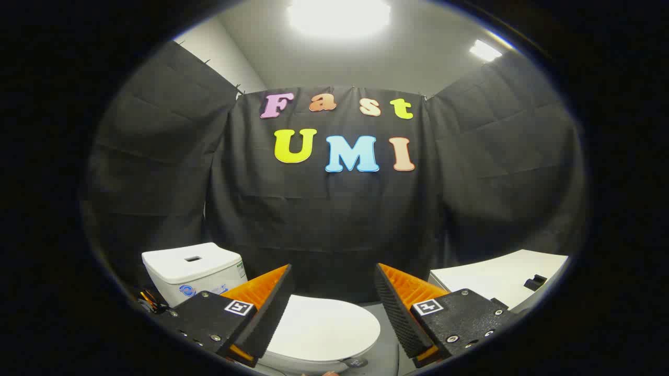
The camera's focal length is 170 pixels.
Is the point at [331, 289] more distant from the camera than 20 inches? Yes.
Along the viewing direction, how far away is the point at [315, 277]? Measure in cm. 99.3 centimeters.
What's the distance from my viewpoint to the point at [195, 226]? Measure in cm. Looks like 78.4 centimeters.
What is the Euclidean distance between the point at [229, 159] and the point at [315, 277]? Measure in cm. Close to 114.4 centimeters.
